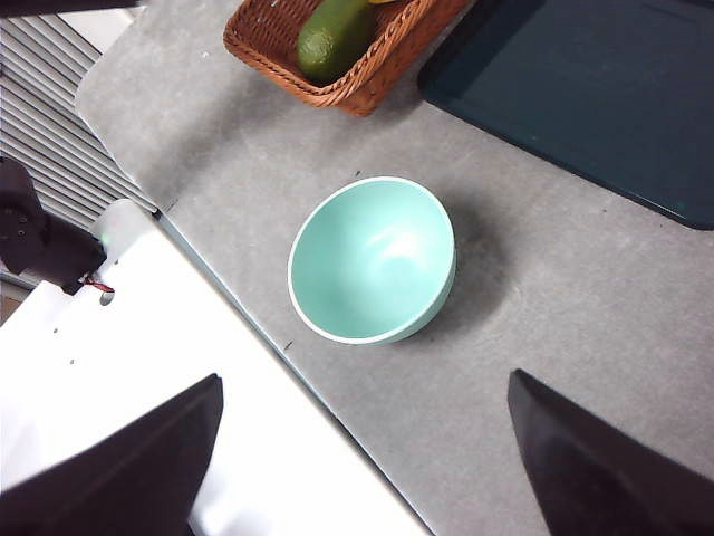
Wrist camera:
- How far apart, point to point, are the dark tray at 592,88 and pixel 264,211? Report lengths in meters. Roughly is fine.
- 0.29 m
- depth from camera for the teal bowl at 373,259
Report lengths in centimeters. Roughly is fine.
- 39 cm
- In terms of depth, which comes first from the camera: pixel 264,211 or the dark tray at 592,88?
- The dark tray at 592,88
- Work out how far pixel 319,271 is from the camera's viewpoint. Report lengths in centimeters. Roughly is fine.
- 37 cm
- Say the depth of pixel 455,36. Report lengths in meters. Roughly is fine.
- 0.44 m
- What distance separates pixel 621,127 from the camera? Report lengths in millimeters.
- 347 mm
